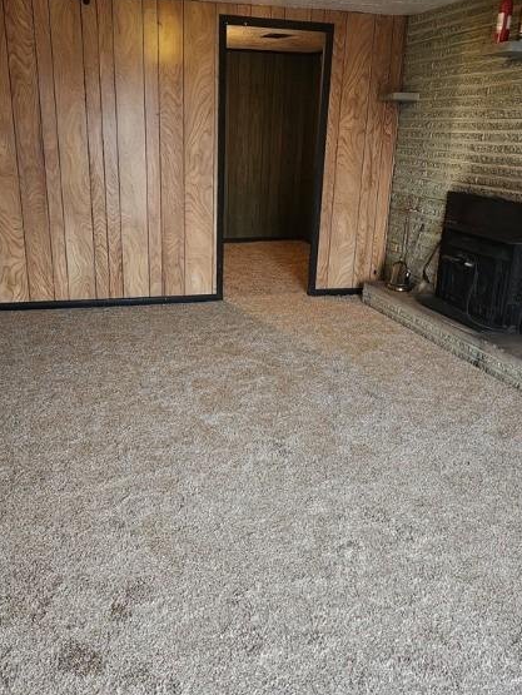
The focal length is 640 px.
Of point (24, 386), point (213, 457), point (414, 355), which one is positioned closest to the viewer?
point (213, 457)

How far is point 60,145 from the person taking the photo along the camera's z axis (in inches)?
170

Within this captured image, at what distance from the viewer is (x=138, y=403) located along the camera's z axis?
3.04 meters

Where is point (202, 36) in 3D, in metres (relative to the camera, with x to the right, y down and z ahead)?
(-0.40, -2.12, 4.36)

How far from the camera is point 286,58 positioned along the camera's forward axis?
7126 mm

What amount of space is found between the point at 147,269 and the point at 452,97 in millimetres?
2425

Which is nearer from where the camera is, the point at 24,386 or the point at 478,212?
the point at 24,386

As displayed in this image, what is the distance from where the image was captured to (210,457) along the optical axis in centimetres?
258

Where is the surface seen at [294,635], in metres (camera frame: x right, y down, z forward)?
(0.09, 0.77, 1.69)

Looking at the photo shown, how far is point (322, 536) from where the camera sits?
212 centimetres

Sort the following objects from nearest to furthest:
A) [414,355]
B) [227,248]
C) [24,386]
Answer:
[24,386] → [414,355] → [227,248]

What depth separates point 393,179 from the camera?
200 inches

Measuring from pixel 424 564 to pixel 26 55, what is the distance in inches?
153

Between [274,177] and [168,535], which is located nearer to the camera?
[168,535]

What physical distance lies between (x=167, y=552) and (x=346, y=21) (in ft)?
13.4

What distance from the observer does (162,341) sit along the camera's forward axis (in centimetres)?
396

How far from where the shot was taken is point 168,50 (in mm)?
4326

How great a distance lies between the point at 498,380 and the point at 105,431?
210 cm

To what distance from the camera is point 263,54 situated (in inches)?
277

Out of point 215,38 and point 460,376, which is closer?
point 460,376

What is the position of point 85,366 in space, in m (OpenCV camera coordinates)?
(-0.97, 0.10, 3.49)

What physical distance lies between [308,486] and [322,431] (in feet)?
1.54

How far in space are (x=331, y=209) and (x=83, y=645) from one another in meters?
3.99
